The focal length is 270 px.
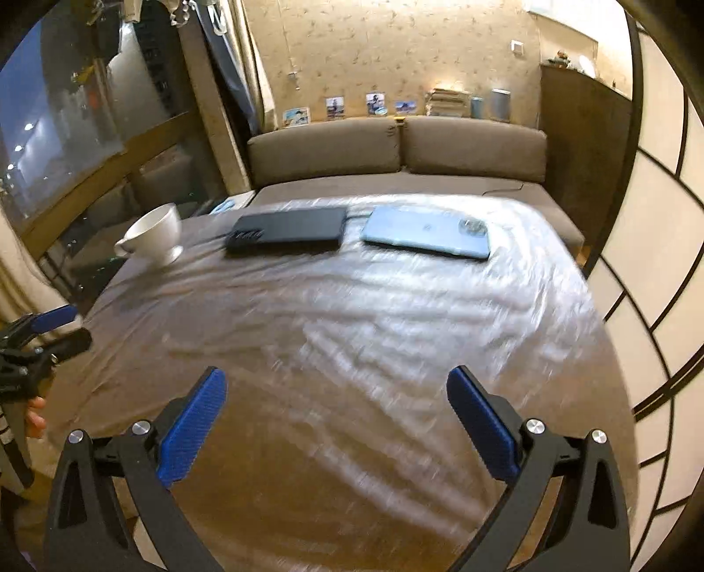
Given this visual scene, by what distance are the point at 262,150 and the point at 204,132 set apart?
444 millimetres

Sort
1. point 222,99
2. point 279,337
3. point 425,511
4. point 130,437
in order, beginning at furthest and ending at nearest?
point 222,99 → point 279,337 → point 425,511 → point 130,437

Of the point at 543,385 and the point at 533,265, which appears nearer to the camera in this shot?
the point at 543,385

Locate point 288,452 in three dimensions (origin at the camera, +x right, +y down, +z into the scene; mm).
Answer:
(-34, 104, 161)

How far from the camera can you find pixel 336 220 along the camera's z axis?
312mm

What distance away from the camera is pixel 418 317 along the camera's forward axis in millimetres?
220

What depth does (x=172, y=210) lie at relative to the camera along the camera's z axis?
31.9 centimetres

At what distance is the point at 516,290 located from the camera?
0.724ft

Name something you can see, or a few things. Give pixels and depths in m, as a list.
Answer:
- phone [427,237]: 0.282 m

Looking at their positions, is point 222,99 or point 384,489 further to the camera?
point 222,99

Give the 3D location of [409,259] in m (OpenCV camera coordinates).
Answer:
(0.072, -0.039, 0.271)

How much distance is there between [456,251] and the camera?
262mm

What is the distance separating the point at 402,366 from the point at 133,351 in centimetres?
28.7

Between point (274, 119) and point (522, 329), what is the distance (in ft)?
6.14

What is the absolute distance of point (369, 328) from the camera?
221 mm

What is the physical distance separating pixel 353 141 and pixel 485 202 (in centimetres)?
133.1

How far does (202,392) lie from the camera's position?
0.294 ft

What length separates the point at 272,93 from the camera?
4.735ft
